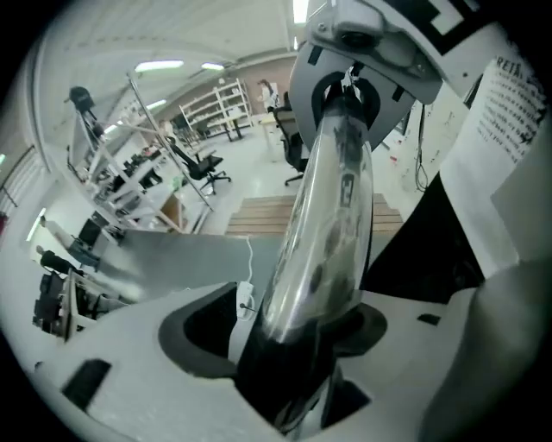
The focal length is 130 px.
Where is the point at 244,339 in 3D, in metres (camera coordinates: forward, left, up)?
(0.624, 0.195, -0.741)

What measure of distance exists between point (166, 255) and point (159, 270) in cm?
18.4

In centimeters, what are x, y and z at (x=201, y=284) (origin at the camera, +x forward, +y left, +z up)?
(89.5, 59.6, -51.6)

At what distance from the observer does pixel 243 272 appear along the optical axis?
2.966 feet

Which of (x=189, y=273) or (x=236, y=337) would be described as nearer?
(x=236, y=337)

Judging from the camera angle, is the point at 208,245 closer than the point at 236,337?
No

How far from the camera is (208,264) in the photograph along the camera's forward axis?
993 mm

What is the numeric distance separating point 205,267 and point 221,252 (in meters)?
0.183

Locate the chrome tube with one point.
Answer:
[328,217]

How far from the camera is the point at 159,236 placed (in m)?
1.360

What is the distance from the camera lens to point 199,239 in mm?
1178

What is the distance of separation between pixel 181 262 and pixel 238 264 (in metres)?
0.626

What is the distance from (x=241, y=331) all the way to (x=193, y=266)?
0.688 meters

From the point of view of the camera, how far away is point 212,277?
0.917m

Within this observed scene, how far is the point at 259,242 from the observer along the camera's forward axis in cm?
104.4

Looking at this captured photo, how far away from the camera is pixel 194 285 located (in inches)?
35.30

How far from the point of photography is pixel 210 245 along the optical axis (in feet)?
3.630
